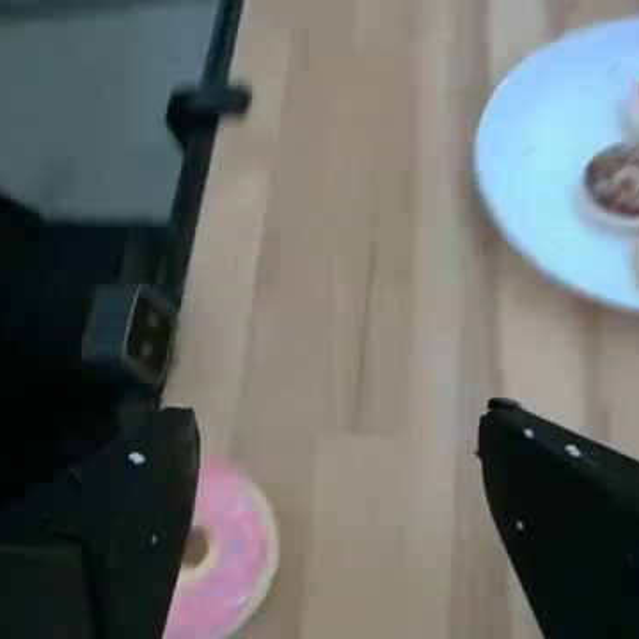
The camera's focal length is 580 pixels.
A gripper sweeps horizontally across the image from the left edge to the right edge. Which does it pass first, the chocolate sprinkled donut at (x=632, y=178) or the pink-iced donut at (x=231, y=558)?
1: the chocolate sprinkled donut
2: the pink-iced donut
2
Panning which way, left or right, would be sensible if you want the chocolate sprinkled donut at (x=632, y=178) centred in the shot?
1: right
2: left
1
